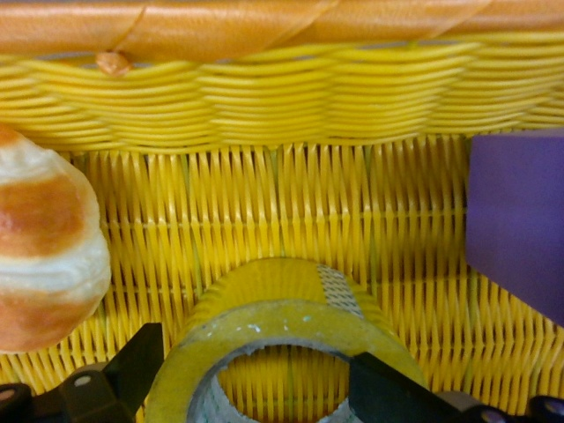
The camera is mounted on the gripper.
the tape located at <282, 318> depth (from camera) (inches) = 4.7
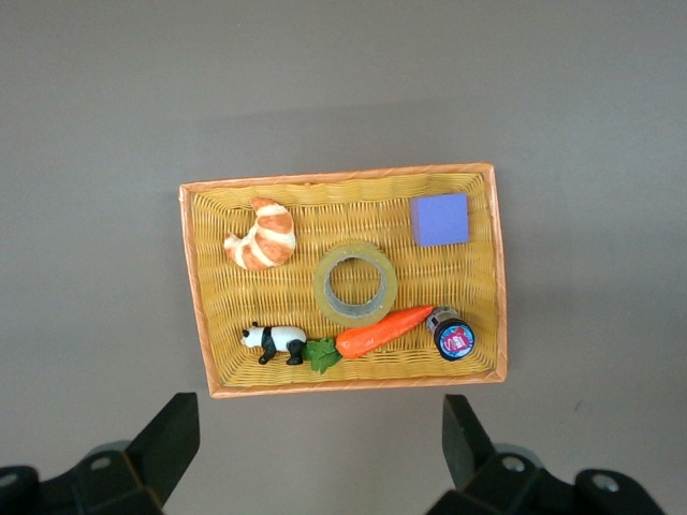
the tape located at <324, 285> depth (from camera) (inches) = 21.7
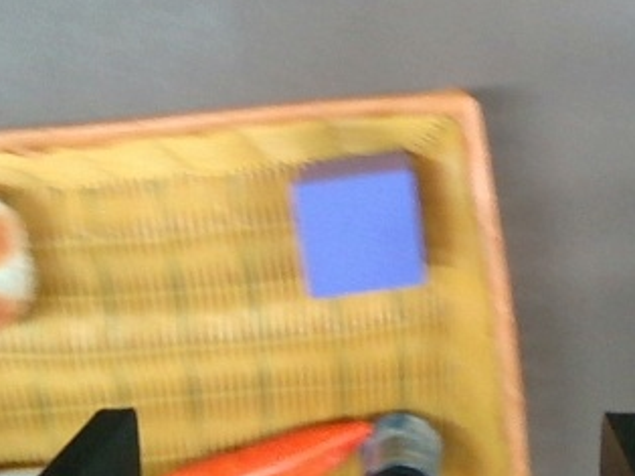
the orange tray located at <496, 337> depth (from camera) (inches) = 15.7
